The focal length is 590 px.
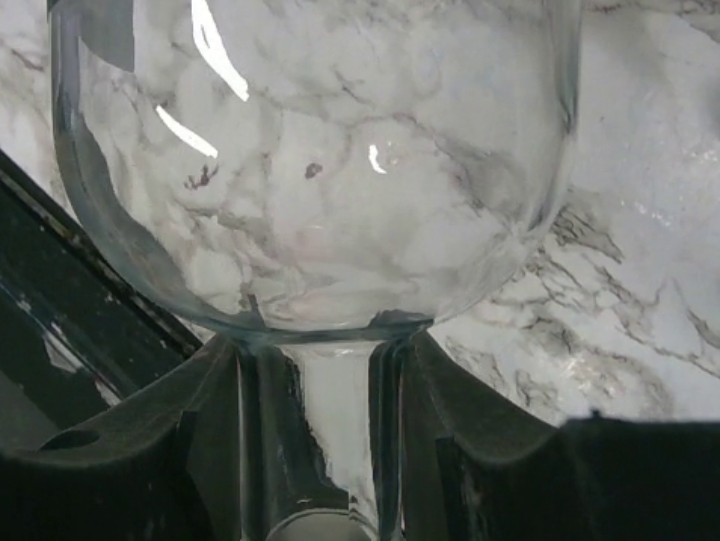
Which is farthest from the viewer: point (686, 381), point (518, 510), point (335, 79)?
point (686, 381)

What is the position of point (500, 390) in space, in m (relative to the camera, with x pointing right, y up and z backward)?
(0.077, -0.066, -0.330)

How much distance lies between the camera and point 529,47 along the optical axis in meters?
0.087

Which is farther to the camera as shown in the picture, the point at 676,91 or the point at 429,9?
the point at 676,91

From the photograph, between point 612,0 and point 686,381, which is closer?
point 612,0

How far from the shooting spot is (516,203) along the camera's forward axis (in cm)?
9.4

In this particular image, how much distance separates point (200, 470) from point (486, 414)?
41 mm

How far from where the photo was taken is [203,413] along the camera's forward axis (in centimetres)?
8.6

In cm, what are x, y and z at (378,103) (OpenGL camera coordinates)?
(0.2, 2.2, -7.9)

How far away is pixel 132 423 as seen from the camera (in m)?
0.081

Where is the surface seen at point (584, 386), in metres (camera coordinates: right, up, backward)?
(0.118, -0.061, -0.314)

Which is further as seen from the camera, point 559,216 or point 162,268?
point 559,216

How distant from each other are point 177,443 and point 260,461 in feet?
0.134

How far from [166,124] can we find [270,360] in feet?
0.151

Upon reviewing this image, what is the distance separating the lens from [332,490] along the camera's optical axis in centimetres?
10.8

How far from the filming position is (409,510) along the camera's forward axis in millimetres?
104

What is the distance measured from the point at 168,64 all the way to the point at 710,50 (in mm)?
272

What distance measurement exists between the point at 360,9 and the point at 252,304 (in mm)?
44

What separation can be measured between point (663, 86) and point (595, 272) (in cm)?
9.4

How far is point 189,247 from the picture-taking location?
3.41 inches

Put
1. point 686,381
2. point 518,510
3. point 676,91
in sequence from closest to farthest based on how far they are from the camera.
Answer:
point 518,510
point 676,91
point 686,381

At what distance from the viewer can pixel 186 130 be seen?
0.261ft

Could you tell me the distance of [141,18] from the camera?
76 millimetres
